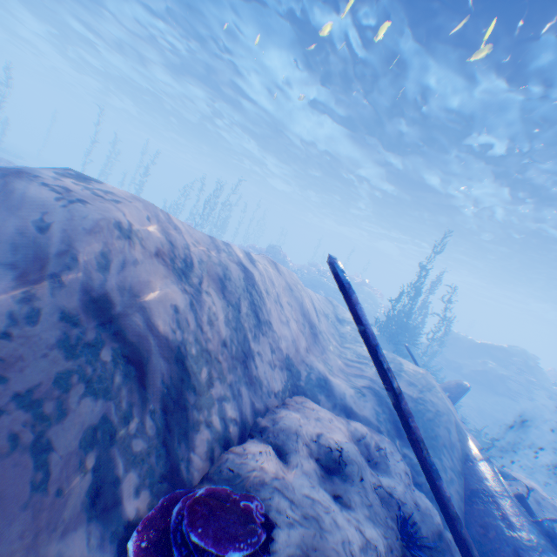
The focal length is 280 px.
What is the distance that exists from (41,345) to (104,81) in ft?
148

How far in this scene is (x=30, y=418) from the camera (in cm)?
234

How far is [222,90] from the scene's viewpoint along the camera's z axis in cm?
2167

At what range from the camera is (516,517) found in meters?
5.45

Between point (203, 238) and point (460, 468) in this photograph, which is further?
point (460, 468)

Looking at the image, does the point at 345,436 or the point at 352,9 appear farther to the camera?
the point at 352,9

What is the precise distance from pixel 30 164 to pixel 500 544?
43713 millimetres

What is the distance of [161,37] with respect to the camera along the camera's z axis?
1841cm

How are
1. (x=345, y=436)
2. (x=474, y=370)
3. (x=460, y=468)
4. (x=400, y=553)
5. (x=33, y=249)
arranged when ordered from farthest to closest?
(x=474, y=370) > (x=460, y=468) > (x=345, y=436) > (x=400, y=553) > (x=33, y=249)

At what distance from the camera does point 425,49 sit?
10.5 metres

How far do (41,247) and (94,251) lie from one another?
1.53 ft

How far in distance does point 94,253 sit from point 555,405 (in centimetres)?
2839

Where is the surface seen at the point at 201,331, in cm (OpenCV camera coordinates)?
(-119, 81, 429)

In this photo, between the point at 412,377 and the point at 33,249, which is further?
the point at 412,377

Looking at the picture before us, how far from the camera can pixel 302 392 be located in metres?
6.12

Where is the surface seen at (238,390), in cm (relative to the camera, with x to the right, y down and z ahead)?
(-66, 188, 468)

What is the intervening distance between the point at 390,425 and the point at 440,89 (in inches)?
529

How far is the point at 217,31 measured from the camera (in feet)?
49.7

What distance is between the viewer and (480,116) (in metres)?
12.3

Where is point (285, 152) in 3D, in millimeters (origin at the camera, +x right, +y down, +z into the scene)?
(766, -13018, 28828)

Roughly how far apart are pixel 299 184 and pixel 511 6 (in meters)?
31.3

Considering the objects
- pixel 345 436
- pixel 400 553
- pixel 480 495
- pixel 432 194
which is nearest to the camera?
pixel 400 553

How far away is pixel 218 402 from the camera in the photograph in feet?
13.8
